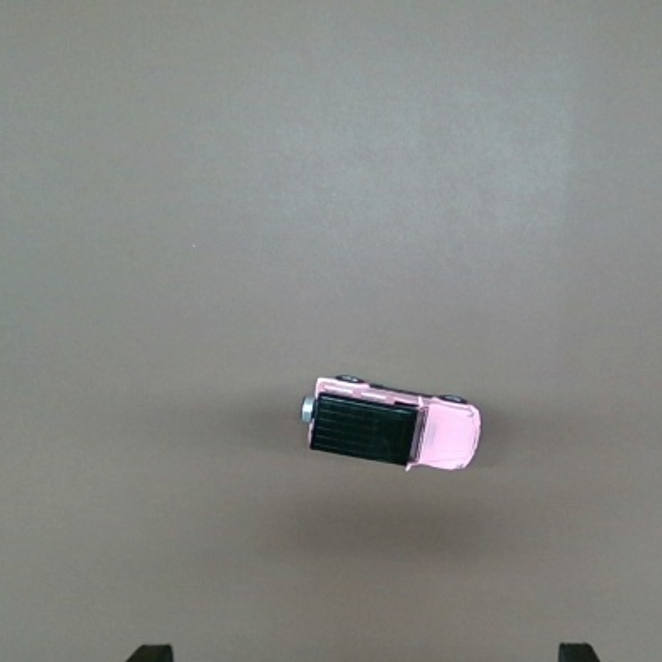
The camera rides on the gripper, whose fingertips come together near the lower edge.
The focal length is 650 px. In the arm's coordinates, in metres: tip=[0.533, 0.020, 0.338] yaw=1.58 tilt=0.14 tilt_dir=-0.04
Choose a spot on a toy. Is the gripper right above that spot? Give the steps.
Toy: at (367, 420)
Going straight down, the gripper lands at: (396, 399)
Offset right in the image ≈ -0.020 m
Offset up in the image ≈ -0.013 m
Image right, in the arm's axes = (cos(yaw), sin(yaw)) = (cos(1.58), sin(1.58)) = (-0.009, 1.000)
Image up, in the arm's axes = (-sin(yaw), cos(yaw)) = (-1.000, -0.009)
Move = offset right · image right + offset up · image up = -0.020 · (-0.009, 1.000) + (-0.013) · (-1.000, -0.009) = (0.013, -0.020) m
New position = tip + move = (0.533, 0.020) + (0.013, -0.020) = (0.546, 0.000) m
Length of the move = √(0.013² + (-0.020)²) = 0.024 m
Lined up (within 0.02 m)? 0.024 ≥ 0.02, so no
